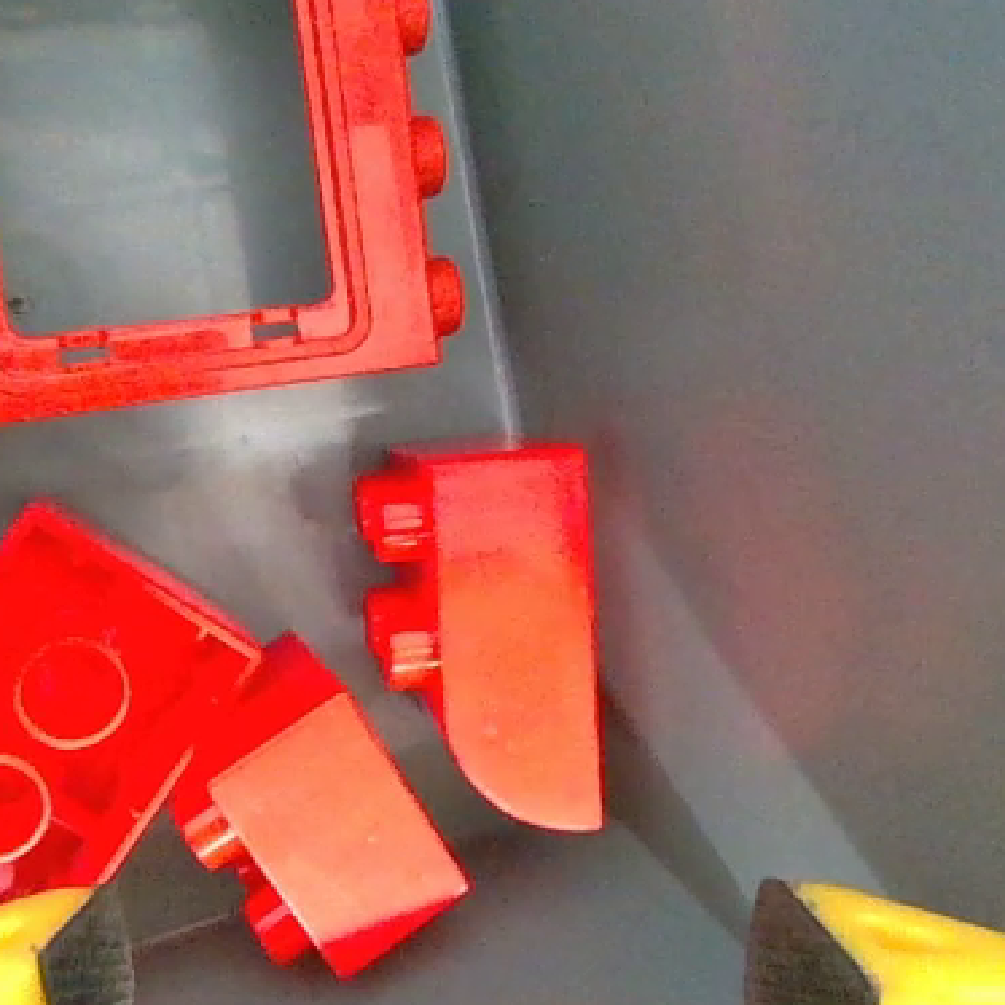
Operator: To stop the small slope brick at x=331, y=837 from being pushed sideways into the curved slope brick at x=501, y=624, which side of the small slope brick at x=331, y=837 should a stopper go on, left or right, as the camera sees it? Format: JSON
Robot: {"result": "right"}
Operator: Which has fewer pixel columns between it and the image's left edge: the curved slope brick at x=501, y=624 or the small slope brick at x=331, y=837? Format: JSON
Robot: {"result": "the small slope brick"}
